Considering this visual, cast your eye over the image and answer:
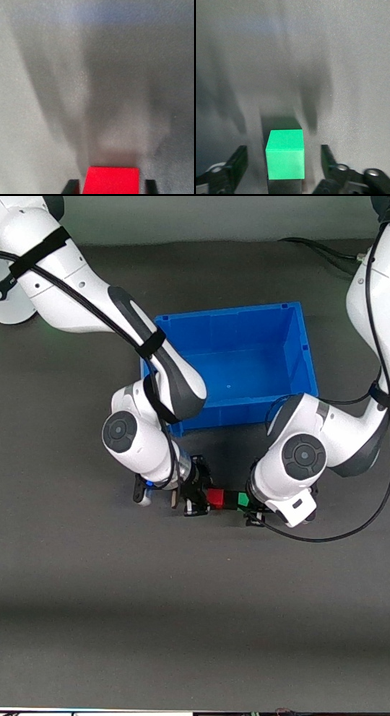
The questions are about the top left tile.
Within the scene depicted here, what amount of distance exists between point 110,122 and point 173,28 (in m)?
0.06

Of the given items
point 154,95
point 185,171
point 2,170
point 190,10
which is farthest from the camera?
point 2,170

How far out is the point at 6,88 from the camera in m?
0.14

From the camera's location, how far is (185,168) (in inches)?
5.64

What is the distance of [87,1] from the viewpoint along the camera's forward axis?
0.11 meters

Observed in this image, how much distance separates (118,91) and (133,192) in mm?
61

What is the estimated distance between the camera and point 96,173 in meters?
0.15

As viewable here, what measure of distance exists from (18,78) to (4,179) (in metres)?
0.09

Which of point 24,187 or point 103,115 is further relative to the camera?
point 24,187

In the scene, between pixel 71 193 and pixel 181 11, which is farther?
pixel 71 193

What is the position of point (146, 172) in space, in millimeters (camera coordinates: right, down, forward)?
(34, 51, 150)

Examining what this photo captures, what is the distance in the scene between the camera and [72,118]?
0.14 metres

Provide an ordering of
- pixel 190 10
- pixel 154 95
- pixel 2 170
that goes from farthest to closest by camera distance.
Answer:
1. pixel 2 170
2. pixel 154 95
3. pixel 190 10

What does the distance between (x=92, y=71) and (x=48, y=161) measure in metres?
0.07

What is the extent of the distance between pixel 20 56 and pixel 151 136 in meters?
0.09

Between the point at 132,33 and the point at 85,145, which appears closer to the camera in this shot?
the point at 132,33

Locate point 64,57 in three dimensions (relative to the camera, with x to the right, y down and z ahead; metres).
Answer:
(-0.016, -0.020, 0.122)

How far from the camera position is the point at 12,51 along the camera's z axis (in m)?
0.13

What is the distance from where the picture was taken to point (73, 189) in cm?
14.3

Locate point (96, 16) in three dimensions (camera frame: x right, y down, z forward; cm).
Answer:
(0.0, -3.7, 11.0)

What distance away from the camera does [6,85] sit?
0.14 m

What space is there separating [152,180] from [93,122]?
5.6cm

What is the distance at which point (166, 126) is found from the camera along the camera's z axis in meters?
0.13
